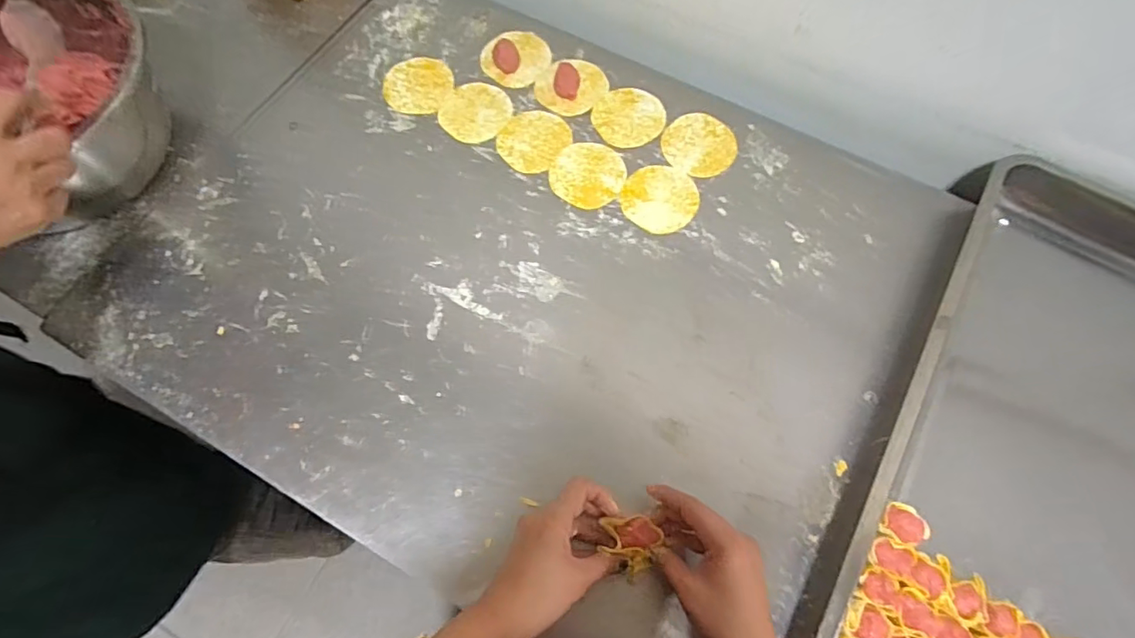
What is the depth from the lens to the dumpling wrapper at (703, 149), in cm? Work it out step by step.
Opposite edges: (659, 145), (738, 145)
Real size parallel to the image plane ≈ 9.0 cm
Size in the image = 738 − 659 = 79 px
Focal length ≈ 550 px
Depth = focal length × real size ÷ size in the image = 550 × 9.0 ÷ 79 = 62.7 cm
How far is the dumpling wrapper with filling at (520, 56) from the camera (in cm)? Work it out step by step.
Opposite edges: (479, 59), (552, 59)
Real size parallel to the image plane ≈ 9.0 cm
Size in the image = 552 − 479 = 73 px
Depth = focal length × real size ÷ size in the image = 550 × 9.0 ÷ 73 = 67.8 cm
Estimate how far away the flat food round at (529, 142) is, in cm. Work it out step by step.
Opposite edges: (556, 115), (510, 167)
Real size parallel to the image plane ≈ 8.0 cm
Size in the image = √((556 − 510)² + (167 − 115)²) = 69 px
Depth = focal length × real size ÷ size in the image = 550 × 8.0 ÷ 69 = 63.8 cm
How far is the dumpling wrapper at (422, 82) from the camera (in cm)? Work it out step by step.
Opposite edges: (382, 85), (454, 85)
Real size parallel to the image plane ≈ 8.7 cm
Size in the image = 454 − 382 = 72 px
Depth = focal length × real size ÷ size in the image = 550 × 8.7 ÷ 72 = 66.5 cm
